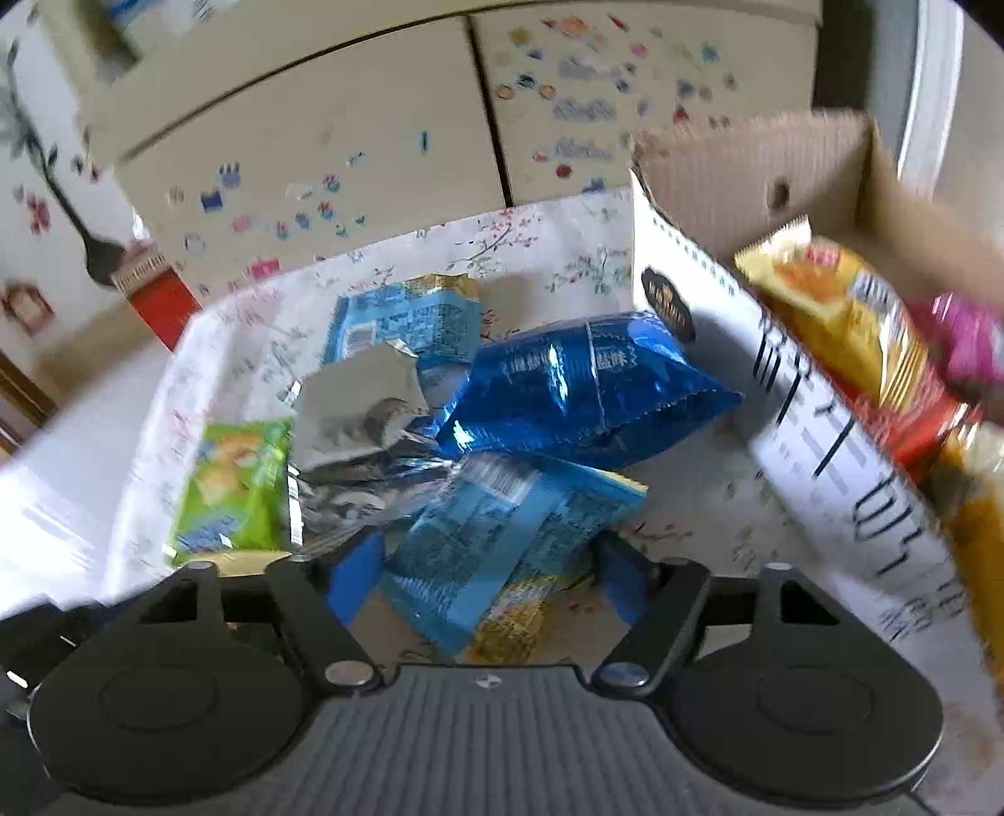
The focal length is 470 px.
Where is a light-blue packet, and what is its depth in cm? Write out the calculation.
Position in the image: (502, 540)
Opposite edges: (405, 619), (574, 463)
Size in the image = √((574 - 405)² + (619 - 463)²) = 230 px
True size ≈ 7.7 cm
Distance = focal length × true size / size in the image = 470 × 7.7 / 230 = 15.7 cm
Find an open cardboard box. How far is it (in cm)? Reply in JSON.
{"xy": [816, 170], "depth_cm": 18.1}
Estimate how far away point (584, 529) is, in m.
0.145
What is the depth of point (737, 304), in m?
0.136
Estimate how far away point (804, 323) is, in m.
0.135
